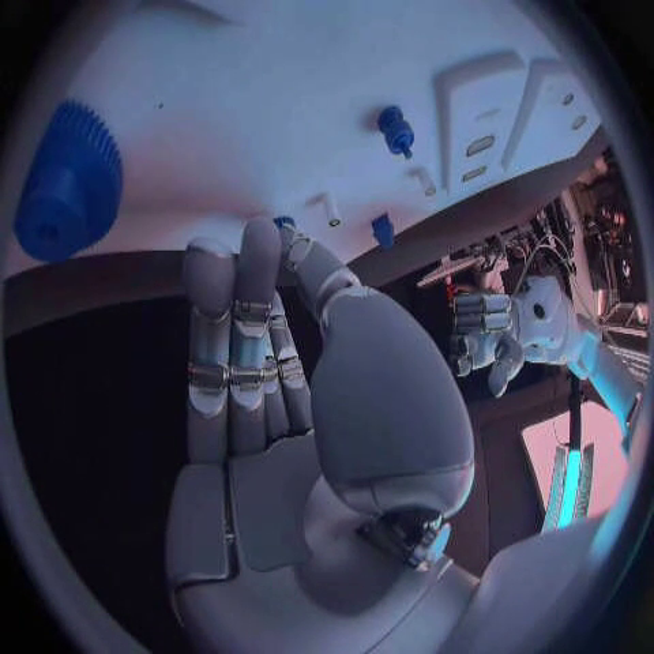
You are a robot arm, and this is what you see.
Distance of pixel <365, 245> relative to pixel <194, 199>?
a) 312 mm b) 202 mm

b

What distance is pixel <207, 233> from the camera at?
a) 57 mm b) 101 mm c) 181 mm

b

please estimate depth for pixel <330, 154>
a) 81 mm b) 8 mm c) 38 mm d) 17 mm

a

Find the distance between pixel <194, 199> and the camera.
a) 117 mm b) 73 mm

b

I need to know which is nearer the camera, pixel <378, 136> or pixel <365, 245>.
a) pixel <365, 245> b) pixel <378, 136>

b

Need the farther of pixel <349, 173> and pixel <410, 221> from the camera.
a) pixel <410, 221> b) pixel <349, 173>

a

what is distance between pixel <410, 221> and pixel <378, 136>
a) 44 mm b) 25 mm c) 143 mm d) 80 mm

c

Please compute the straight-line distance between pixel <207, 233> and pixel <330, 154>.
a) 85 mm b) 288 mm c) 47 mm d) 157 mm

a

